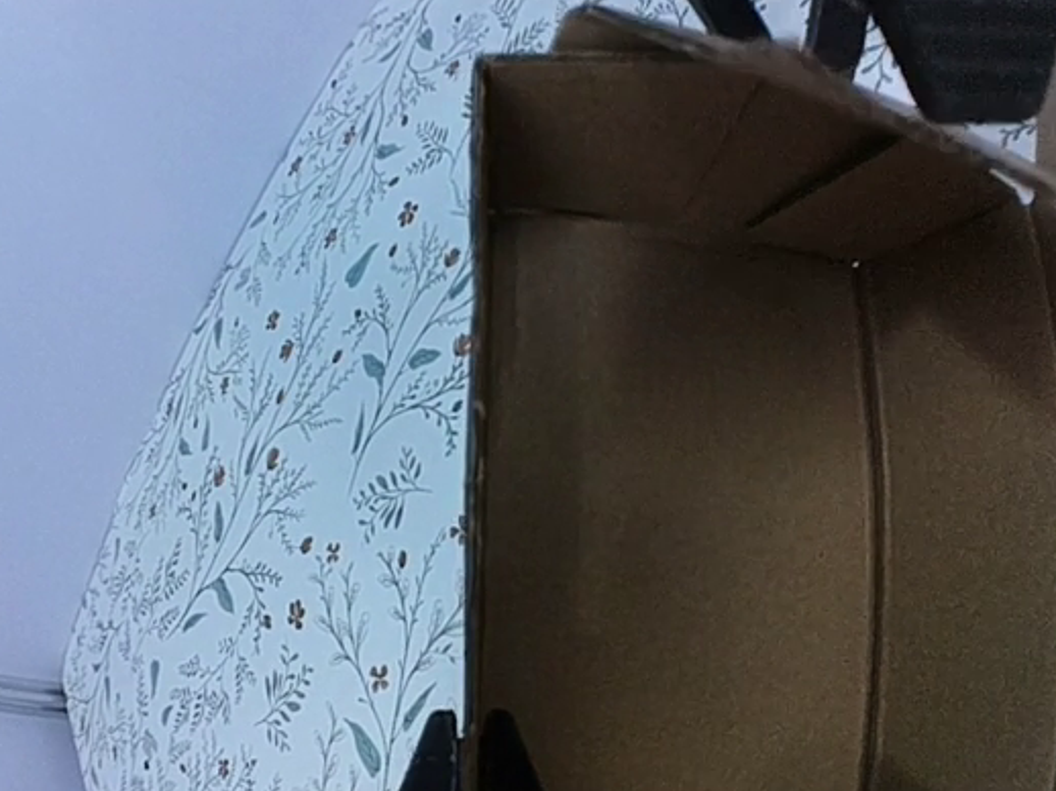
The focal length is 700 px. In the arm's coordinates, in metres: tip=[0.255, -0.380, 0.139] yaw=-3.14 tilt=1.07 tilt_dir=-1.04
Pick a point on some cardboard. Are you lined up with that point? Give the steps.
Cardboard: pixel (798, 569)
Where the gripper would land if lowered vertically: (620, 724)
Offset right in the image ≈ 0.030 m
Offset up in the image ≈ 0.029 m
Image right, in the arm's axes = (cos(yaw), sin(yaw)) = (cos(-3.14), sin(-3.14)) = (-1.000, -0.002)
Image up, in the arm's axes = (-sin(yaw), cos(yaw)) = (0.002, -1.000)
Move = offset right · image right + offset up · image up = 0.030 · (-1.000, -0.002) + 0.029 · (0.002, -1.000) = (-0.030, -0.029) m
Goal = tip + move = (0.255, -0.380) + (-0.030, -0.029) = (0.225, -0.409) m
Distance to move = √((-0.030)² + (-0.029)²) = 0.042 m
Lined up (within 0.02 m)? 0.042 ≥ 0.02, so no
